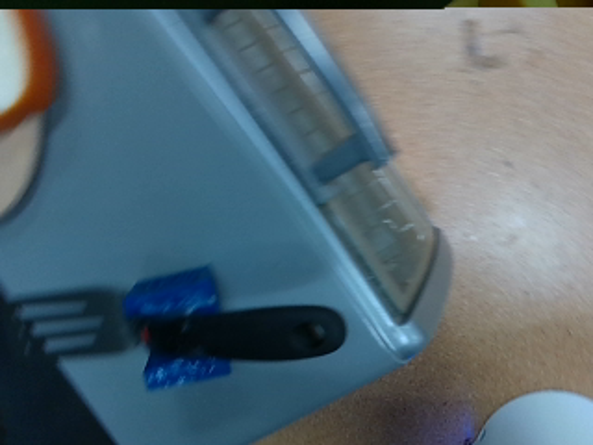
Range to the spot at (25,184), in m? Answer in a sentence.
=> The spot at (25,184) appears at a camera distance of 0.306m.
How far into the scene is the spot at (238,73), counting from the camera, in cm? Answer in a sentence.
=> The range from the camera to the spot at (238,73) is 29.4cm.
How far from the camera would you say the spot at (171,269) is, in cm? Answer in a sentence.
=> The spot at (171,269) has a depth from the camera of 31.2cm.
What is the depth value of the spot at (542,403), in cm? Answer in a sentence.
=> The spot at (542,403) is at a depth of 52.6cm.
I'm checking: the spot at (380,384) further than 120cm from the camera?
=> no
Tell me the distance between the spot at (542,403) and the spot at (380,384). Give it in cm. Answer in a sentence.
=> Between the spot at (542,403) and the spot at (380,384), the distance is 14.8cm.
